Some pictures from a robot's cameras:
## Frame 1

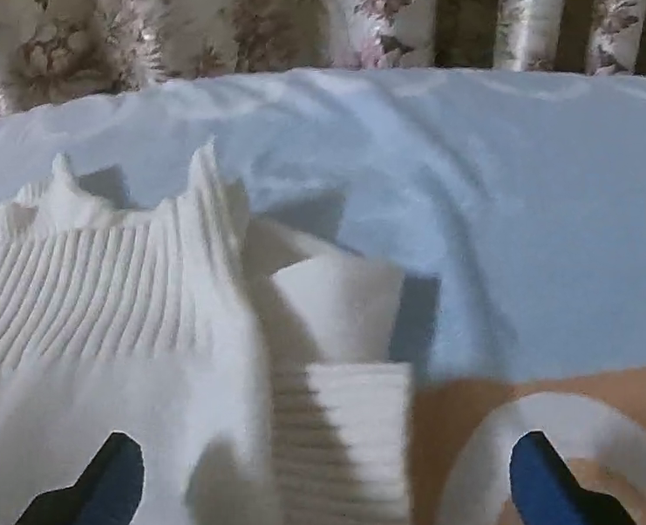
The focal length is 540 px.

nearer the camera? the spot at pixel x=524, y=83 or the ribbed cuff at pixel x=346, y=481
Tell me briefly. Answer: The ribbed cuff at pixel x=346, y=481, it seems.
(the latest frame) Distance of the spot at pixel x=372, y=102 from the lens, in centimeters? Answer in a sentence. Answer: Its depth is about 30 centimetres.
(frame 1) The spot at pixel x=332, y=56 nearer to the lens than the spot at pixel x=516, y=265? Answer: Nope.
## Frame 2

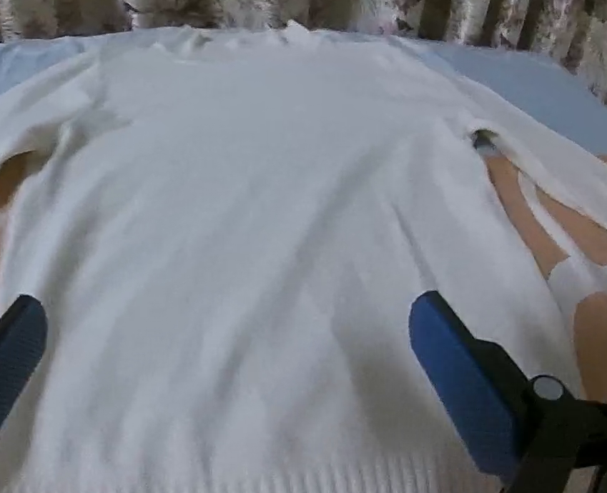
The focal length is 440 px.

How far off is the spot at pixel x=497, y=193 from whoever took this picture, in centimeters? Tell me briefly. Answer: Close to 36 centimetres.
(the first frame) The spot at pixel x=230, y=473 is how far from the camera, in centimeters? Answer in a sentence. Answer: That's 13 centimetres.
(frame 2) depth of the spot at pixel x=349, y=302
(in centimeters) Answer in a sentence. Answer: I'd estimate 27 centimetres.
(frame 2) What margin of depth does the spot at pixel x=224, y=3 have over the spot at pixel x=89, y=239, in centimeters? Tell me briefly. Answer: 40 centimetres, approximately.
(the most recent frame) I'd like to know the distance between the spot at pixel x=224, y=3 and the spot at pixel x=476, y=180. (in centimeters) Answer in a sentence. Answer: They're about 57 centimetres apart.
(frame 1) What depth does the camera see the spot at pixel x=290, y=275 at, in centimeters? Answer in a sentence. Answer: Its depth is about 17 centimetres.
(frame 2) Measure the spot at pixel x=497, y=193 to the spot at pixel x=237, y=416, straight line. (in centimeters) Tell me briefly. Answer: roughly 28 centimetres
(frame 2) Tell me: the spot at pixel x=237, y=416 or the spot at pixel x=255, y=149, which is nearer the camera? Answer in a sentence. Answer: The spot at pixel x=237, y=416 sits closer.
